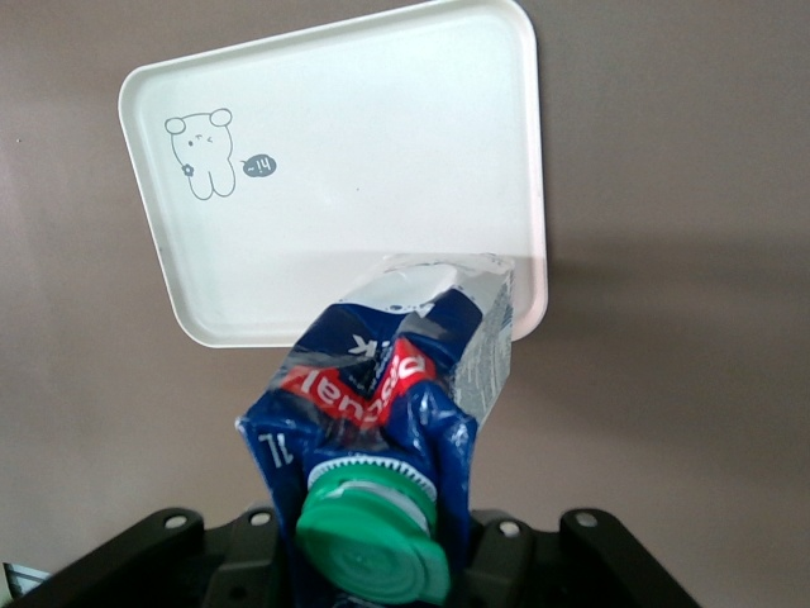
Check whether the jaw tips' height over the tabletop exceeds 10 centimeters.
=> Yes
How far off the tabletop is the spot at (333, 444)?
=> 26.1 centimeters
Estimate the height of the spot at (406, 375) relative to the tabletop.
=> 24.7 centimeters
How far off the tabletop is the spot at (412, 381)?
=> 24.9 centimeters
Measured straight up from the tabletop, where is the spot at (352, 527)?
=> 27.1 centimeters
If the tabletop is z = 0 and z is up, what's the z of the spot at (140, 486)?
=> 0.0 centimeters
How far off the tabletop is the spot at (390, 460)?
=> 26.1 centimeters
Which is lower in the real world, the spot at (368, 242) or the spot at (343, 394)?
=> The spot at (368, 242)
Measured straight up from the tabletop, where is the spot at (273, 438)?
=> 26.4 centimeters
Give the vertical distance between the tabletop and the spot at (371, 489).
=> 26.6 centimeters
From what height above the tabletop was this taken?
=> 33.9 centimeters
